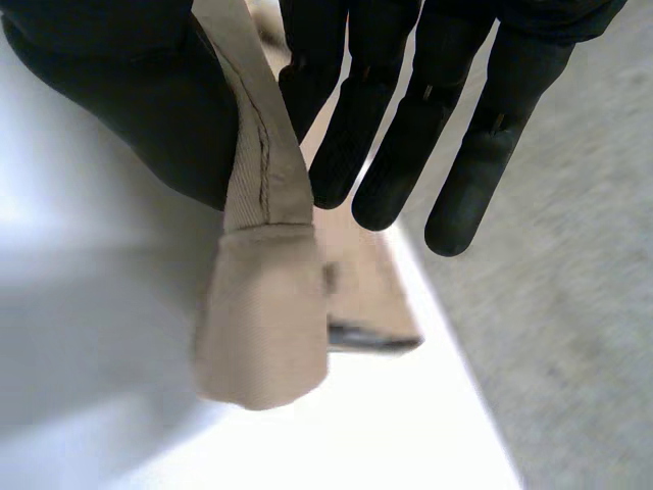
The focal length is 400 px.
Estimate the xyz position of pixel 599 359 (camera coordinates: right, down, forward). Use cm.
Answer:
(36.1, 15.4, 52.0)

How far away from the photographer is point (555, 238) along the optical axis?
0.543 meters

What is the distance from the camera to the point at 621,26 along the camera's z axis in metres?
0.502

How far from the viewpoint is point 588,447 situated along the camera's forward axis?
0.526 metres

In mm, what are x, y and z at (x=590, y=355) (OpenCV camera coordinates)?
(352, 150, 524)

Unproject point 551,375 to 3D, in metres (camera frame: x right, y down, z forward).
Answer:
(0.314, 0.183, 0.547)

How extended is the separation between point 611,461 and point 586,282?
0.763 feet

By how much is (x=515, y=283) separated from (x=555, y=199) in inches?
4.98

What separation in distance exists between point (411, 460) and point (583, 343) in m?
0.327

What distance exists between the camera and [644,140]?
1.616 ft

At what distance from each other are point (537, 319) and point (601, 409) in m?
0.135

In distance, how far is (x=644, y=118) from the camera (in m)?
0.493

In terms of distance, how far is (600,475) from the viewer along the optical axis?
52.0cm

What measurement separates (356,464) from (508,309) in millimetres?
380

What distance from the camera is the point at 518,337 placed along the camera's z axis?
56.7 cm

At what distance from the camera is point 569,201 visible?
53.4cm

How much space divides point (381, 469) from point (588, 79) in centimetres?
53.6

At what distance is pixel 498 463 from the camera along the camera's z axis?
530mm
